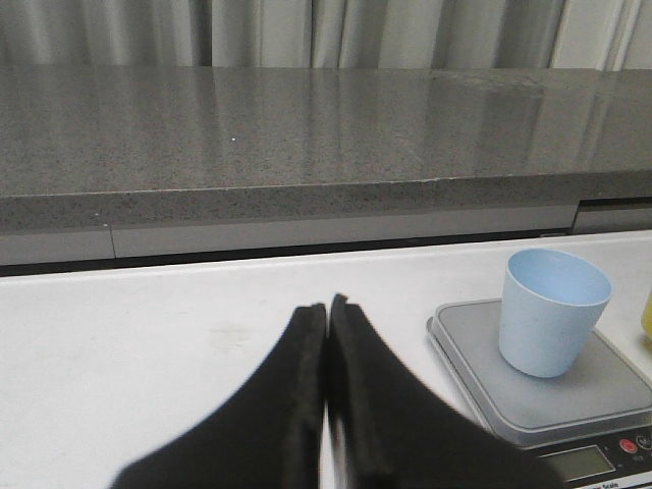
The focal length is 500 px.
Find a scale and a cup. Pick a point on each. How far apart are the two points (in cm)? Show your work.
Scale: at (583, 420), depth ≈ 36.5 cm
Cup: at (551, 336), depth ≈ 37.1 cm
Gap in the image plane ≈ 6.3 cm
Depth gap = 37.1 - 36.5 = 0.6 cm
Distance = sqrt(gap in the image plane^2 + depth gap^2) = sqrt(6.3^2 + 0.6^2) = 6.3 cm
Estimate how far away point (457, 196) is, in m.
0.609
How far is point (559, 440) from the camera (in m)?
0.365
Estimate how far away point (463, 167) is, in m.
0.624
